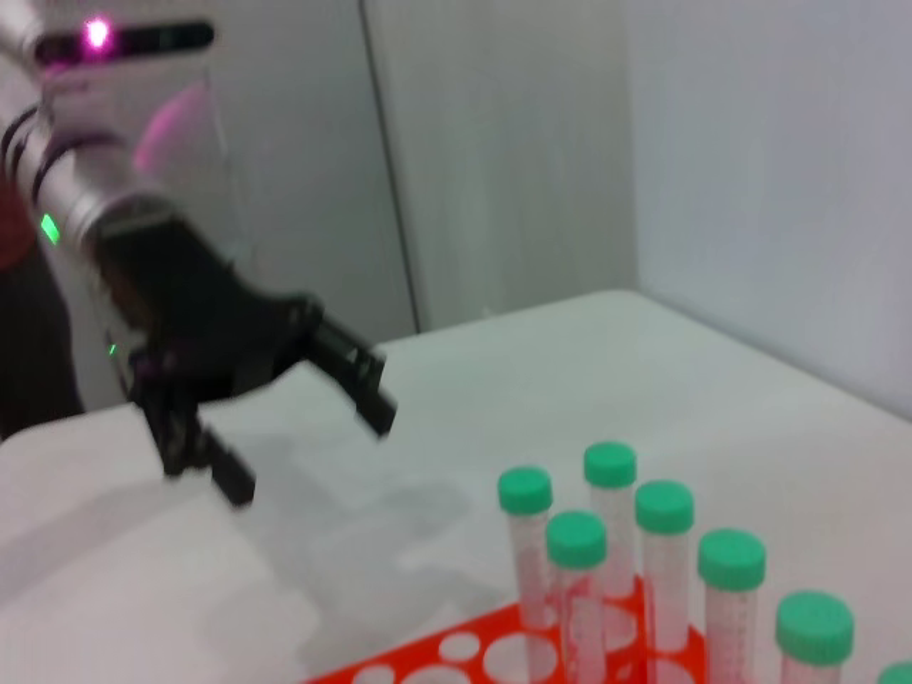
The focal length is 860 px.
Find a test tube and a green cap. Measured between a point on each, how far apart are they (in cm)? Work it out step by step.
Test tube: pixel (663, 499), depth ≈ 31.1 cm
Green cap: pixel (815, 626), depth ≈ 24.6 cm
Difference in the image plane ≈ 3.7 cm
Depth difference = 31.1 - 24.6 = 6.5 cm
Straight-line distance = √(difference in the image plane² + depth difference²) = √(3.7² + 6.5²) = 7.5 cm
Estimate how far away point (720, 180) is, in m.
0.735
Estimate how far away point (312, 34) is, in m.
2.146
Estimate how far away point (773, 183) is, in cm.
67.5
